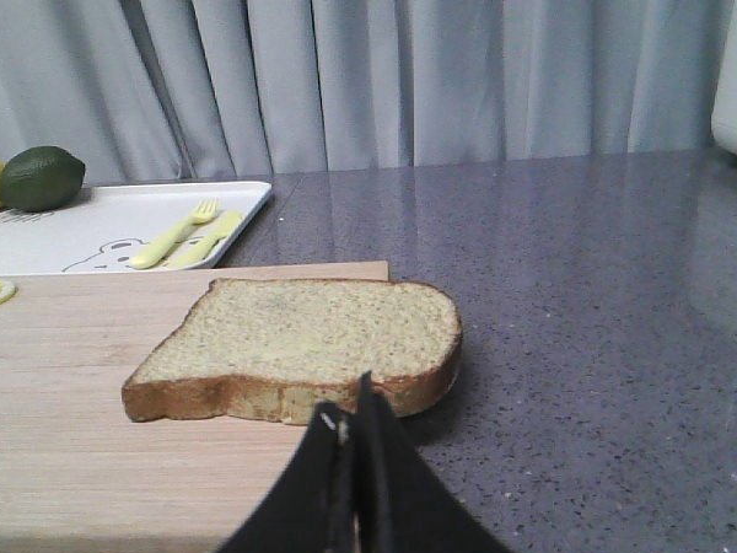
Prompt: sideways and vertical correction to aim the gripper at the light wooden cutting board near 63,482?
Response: 109 millimetres left, then 81 millimetres down

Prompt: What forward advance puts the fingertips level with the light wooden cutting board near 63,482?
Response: Around 90 millimetres

